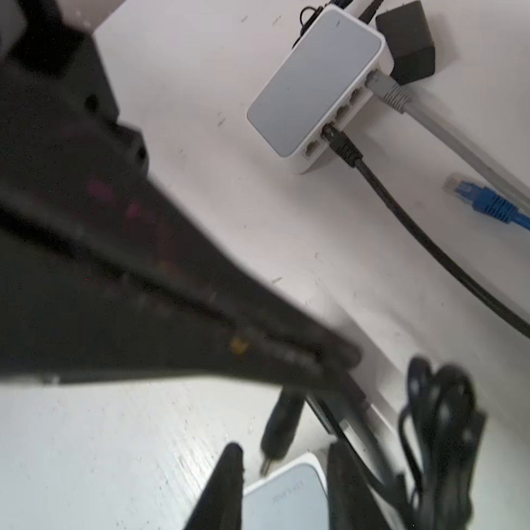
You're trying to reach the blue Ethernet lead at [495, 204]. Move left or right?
right
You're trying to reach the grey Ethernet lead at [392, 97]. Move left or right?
right
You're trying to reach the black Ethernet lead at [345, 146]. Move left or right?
right
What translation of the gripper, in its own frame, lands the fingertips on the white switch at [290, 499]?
0.4 centimetres right, 10.1 centimetres down, 5.1 centimetres forward
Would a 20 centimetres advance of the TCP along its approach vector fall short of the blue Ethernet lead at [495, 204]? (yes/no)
no
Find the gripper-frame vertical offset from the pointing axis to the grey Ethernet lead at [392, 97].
6.2 centimetres up
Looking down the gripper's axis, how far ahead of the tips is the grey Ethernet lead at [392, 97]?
19.5 centimetres
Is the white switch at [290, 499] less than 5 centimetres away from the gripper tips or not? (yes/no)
no
